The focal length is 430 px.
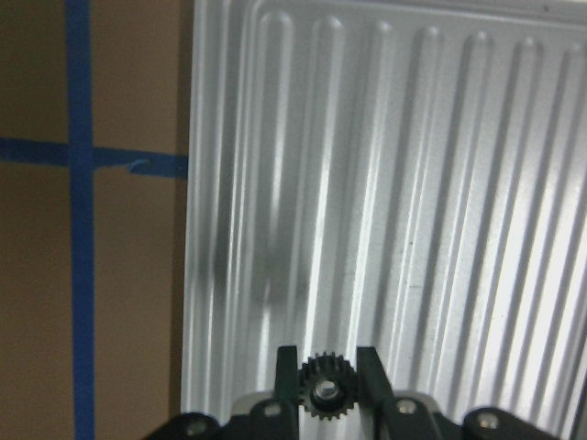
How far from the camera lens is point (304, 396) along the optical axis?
12.2 cm

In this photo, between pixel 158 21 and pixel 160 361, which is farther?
pixel 160 361

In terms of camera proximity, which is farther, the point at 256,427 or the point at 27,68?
the point at 27,68

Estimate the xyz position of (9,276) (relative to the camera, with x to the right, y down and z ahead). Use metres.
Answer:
(-0.128, 0.025, 0.191)

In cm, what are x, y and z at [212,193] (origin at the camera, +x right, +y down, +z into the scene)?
(-3.5, -1.1, 18.0)

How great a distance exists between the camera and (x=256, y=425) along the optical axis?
4.14 inches

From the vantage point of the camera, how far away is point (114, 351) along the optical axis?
198 mm

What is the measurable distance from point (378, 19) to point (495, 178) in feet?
0.268

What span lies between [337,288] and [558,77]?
0.126 m

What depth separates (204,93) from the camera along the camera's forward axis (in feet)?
0.565

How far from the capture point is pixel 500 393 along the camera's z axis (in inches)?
7.90

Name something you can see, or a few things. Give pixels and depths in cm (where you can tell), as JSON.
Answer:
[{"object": "gear", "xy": [323, 393]}, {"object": "tray", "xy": [413, 183], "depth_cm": 18.2}]

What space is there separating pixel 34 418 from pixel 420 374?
0.187m

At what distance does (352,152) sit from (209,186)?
6.2 cm

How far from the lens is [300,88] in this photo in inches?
6.85

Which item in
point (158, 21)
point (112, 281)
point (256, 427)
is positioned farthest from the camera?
point (112, 281)

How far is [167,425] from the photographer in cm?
10.5

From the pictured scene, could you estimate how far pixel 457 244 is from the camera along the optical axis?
187mm
